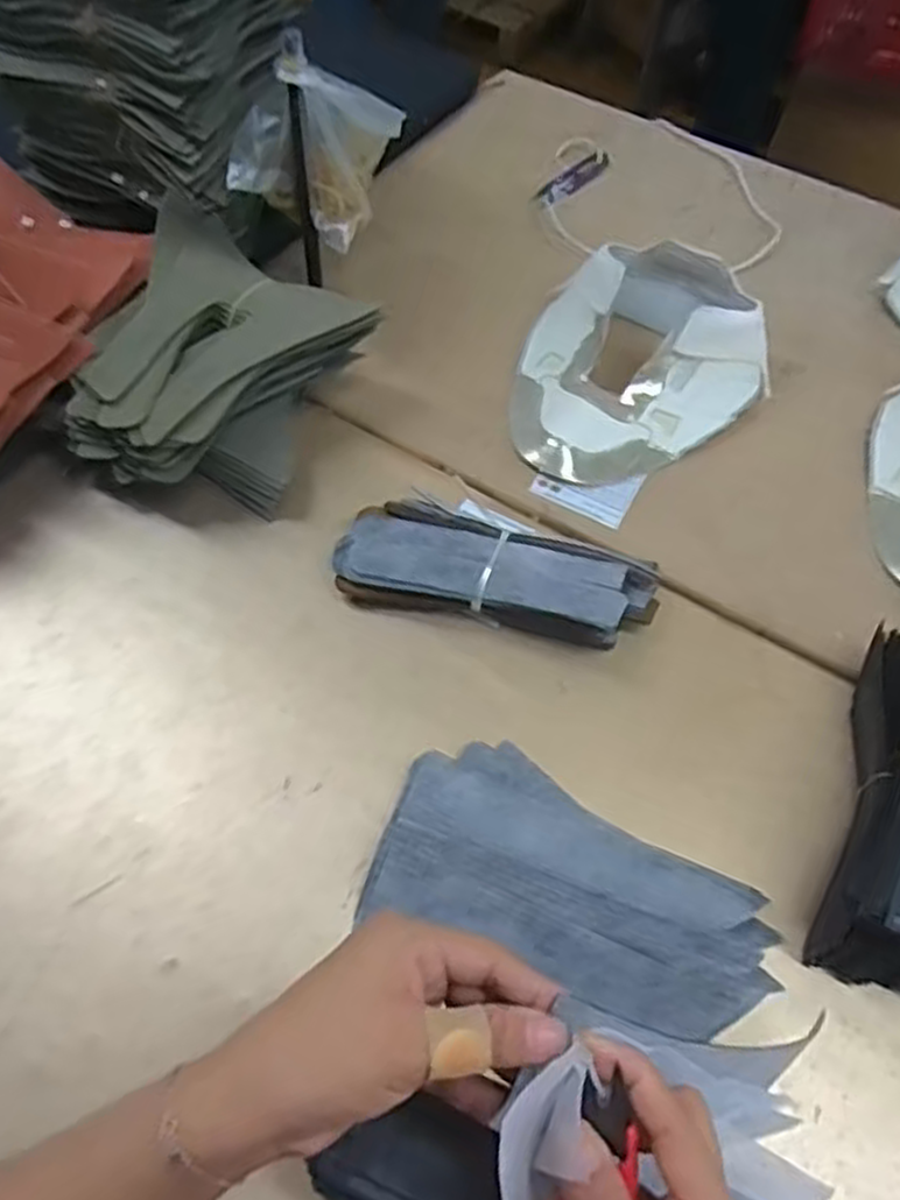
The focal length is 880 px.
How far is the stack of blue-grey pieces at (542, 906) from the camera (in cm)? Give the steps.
Edge pixels: (379, 838), (780, 990)
Actual size ≈ 23.7 cm
Apparent size = √((780 − 379)² + (990 − 838)²) = 429 px
Distance = focal length × actual size ÷ apparent size = 880 × 23.7 ÷ 429 = 48.6 cm
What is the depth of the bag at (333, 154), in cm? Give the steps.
Edge pixels: (290, 29), (346, 253)
Actual size ≈ 16.2 cm
Apparent size = √((346 − 290)² + (253 − 29)²) = 231 px
Distance = focal length × actual size ÷ apparent size = 880 × 16.2 ÷ 231 = 61.7 cm
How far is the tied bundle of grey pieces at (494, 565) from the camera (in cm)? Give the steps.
Edge pixels: (337, 544), (658, 604)
Actual size ≈ 21.6 cm
Apparent size = √((658 − 337)² + (604 − 544)²) = 327 px
Distance = focal length × actual size ÷ apparent size = 880 × 21.6 ÷ 327 = 58.1 cm
